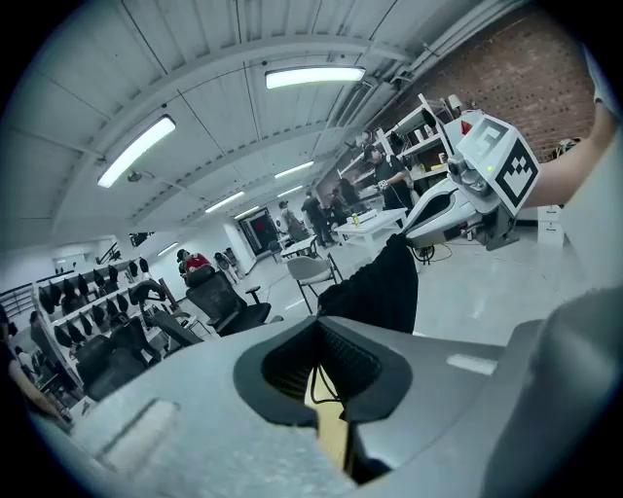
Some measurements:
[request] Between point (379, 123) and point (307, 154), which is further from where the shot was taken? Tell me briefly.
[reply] Point (307, 154), I'd say.
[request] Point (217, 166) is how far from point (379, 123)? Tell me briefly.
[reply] Approximately 11.1 ft.
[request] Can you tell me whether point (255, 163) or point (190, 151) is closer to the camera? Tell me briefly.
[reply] Should be point (190, 151).
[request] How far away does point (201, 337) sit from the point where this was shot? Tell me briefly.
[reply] Maybe 6.7 ft.
